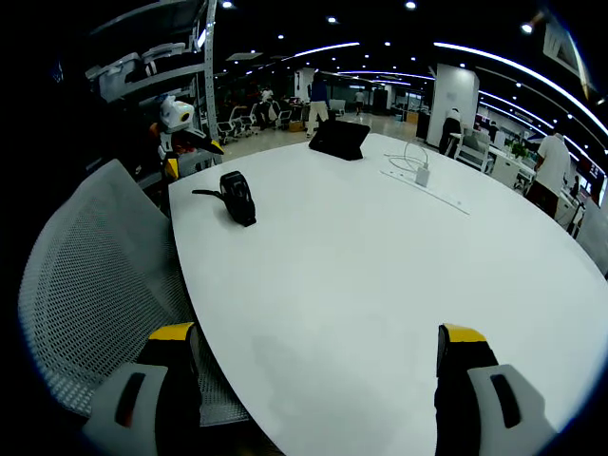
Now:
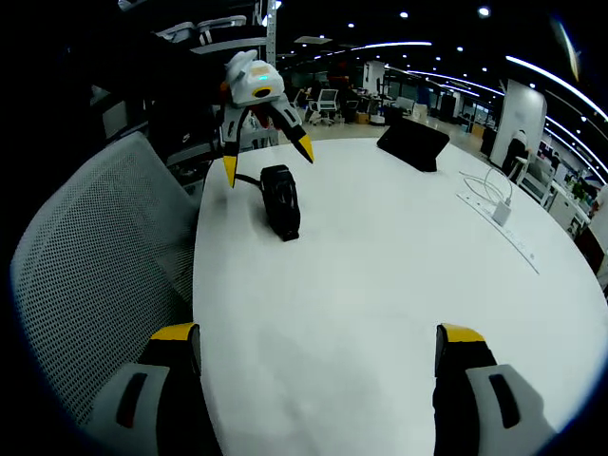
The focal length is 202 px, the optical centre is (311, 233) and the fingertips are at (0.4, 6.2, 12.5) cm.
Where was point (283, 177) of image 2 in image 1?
[238, 178]
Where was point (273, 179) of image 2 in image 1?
[230, 182]
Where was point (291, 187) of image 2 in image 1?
[245, 185]
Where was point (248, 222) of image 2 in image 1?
[215, 221]
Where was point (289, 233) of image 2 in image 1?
[249, 220]
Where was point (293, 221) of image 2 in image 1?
[250, 210]
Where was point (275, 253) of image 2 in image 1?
[241, 236]
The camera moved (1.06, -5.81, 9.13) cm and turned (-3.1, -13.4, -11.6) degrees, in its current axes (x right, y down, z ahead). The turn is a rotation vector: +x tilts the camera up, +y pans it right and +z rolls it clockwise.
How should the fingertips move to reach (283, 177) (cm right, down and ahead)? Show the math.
In image 1: (238, 178)
Lens distortion: too large to triangulate
Depth by eye ≈ 26.7 cm
Right of the camera ≈ -3.8 cm
Down from the camera ≈ -7.7 cm
From the fingertips = (right, down, depth) - fingertips = (-3.8, -7.7, 26.7) - (0.4, 6.2, 12.5) = (-4.2, -13.9, 14.2) cm
Between the fingers? no
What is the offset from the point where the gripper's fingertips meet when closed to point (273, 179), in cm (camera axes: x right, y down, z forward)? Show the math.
In image 1: (230, 182)
Lens distortion: too large to triangulate
Depth by eye ≈ 26.5 cm
Right of the camera ≈ -5.2 cm
Down from the camera ≈ -7.4 cm
From the fingertips = (right, down, depth) - fingertips = (-5.2, -7.4, 26.5) - (0.4, 6.2, 12.5) = (-5.6, -13.6, 14.0) cm
Between the fingers? no
